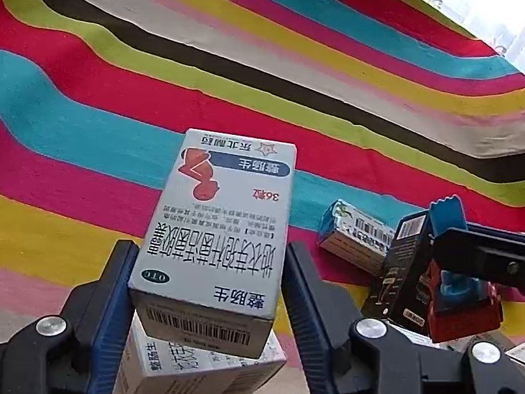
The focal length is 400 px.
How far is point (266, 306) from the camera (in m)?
0.094
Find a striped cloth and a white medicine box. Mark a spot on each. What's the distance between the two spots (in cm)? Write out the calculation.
Striped cloth: pixel (99, 60), depth: about 34.6 cm
White medicine box: pixel (216, 229), depth: about 11.1 cm
Difference in the image plane: about 14.1 cm
Depth difference = 34.6 - 11.1 = 23.5 cm
Total distance = sqrt(difference in the image plane^2 + depth difference^2) = sqrt(14.1^2 + 23.5^2) = 27.4 cm
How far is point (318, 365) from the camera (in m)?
0.073
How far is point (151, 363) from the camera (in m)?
0.139
